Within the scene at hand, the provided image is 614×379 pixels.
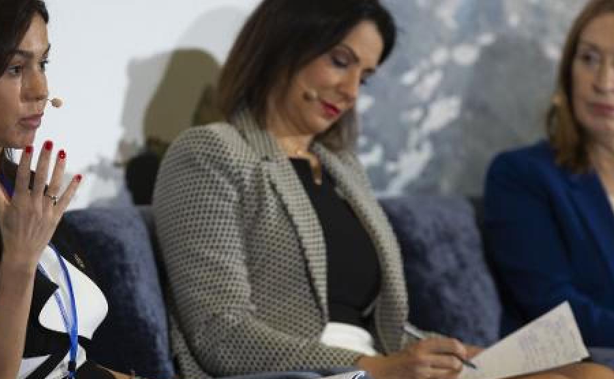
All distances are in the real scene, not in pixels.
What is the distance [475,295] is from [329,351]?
1.67 meters

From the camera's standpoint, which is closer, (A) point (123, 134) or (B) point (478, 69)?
(A) point (123, 134)

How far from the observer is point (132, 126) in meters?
8.06

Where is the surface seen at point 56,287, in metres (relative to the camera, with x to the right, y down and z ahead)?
(-0.45, 0.18, 5.40)

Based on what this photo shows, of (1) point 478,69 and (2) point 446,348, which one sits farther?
(1) point 478,69

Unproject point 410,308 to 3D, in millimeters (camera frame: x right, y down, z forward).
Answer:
(285, 328, 8299)

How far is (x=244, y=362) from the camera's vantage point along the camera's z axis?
22.1ft

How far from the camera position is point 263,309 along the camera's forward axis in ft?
23.0

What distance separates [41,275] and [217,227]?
1.50m

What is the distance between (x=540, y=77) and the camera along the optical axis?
10.0m

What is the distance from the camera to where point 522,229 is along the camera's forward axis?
8.60 m

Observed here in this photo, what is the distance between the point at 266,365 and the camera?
6.71m

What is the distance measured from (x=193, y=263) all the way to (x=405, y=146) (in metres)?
2.79

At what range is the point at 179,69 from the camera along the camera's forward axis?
831 centimetres

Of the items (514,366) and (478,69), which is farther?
(478,69)

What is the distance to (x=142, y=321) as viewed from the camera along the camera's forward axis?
22.3 feet

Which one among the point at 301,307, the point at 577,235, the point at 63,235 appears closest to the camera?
the point at 63,235

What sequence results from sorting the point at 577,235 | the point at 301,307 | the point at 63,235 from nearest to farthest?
the point at 63,235, the point at 301,307, the point at 577,235

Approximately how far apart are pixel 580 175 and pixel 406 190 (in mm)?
986

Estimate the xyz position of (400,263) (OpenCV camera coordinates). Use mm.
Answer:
(242, 190, 7745)

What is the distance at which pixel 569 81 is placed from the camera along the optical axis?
353 inches

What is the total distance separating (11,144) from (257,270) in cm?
167

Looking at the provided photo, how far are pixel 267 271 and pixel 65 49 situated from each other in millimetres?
1028
